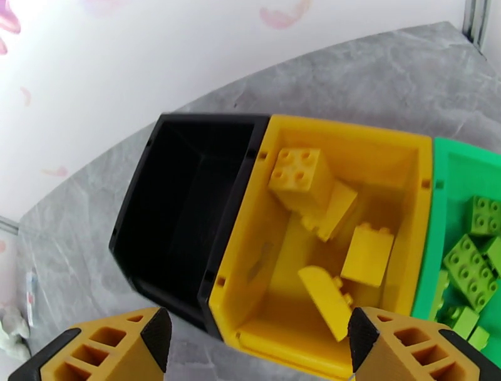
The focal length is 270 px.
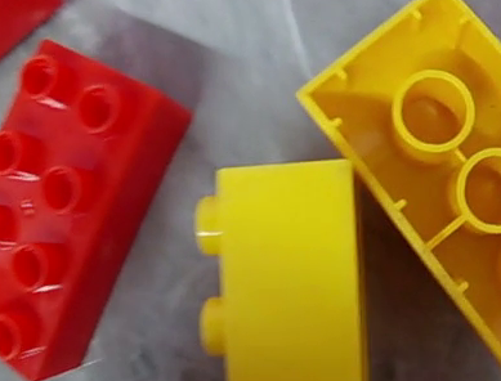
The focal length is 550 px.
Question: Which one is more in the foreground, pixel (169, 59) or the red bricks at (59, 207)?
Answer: The red bricks at (59, 207)

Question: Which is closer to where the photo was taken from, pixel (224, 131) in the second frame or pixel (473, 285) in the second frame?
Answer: Pixel (473, 285) in the second frame

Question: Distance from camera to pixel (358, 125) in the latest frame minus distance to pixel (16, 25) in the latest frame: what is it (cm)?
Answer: -3.0 cm

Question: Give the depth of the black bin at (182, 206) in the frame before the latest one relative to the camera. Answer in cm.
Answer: 28.7 cm

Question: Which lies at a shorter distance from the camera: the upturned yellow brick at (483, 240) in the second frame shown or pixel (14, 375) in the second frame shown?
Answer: The upturned yellow brick at (483, 240) in the second frame shown

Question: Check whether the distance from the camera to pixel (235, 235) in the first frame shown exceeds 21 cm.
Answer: No

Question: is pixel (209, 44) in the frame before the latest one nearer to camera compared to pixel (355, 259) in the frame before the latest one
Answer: No

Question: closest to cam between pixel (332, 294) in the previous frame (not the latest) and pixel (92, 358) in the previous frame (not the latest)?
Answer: Pixel (92, 358) in the previous frame (not the latest)

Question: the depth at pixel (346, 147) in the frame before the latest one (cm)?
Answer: 18.1 cm

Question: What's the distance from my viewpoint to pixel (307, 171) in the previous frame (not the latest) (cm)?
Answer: 17.2 cm

